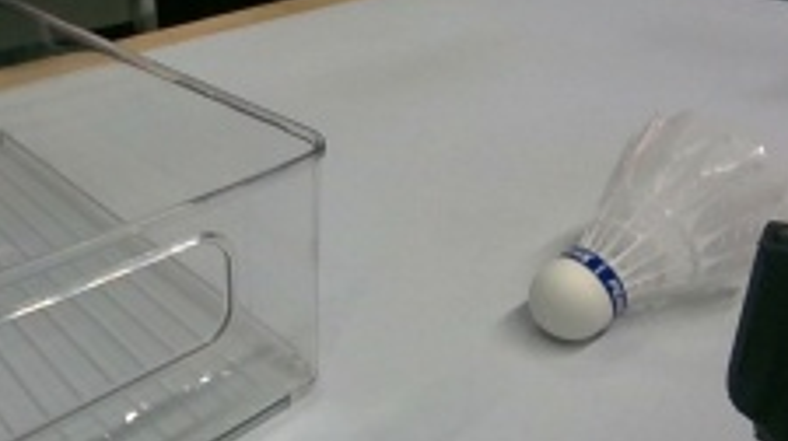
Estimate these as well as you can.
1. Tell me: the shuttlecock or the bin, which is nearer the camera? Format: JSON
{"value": "shuttlecock"}
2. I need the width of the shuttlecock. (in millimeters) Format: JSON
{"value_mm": 76}
